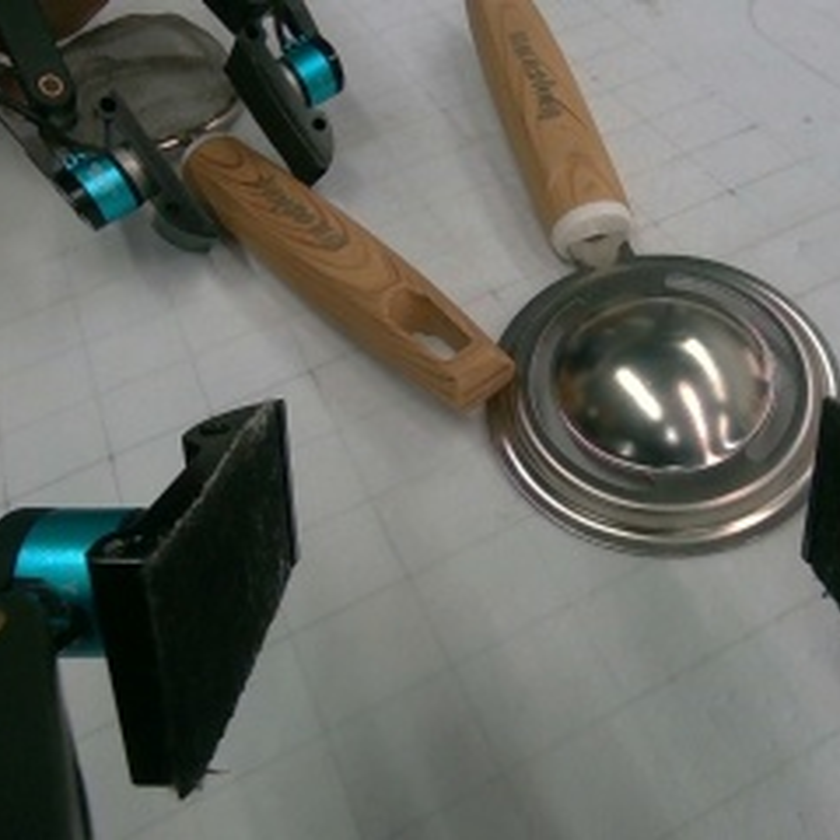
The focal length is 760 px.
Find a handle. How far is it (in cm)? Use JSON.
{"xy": [327, 253], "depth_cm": 17.2}
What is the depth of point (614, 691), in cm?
13.0
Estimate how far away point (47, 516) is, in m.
0.08
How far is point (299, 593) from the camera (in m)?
0.15
